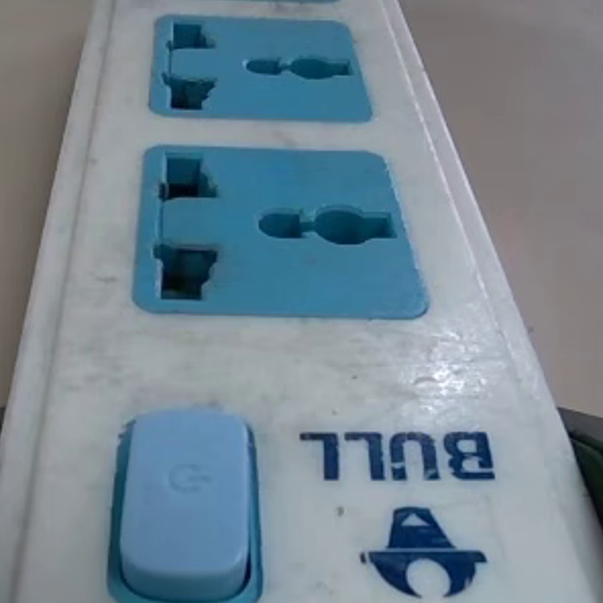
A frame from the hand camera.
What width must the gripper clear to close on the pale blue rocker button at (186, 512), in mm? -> Around 11 mm.
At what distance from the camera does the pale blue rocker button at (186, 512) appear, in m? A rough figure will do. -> Around 0.07 m.
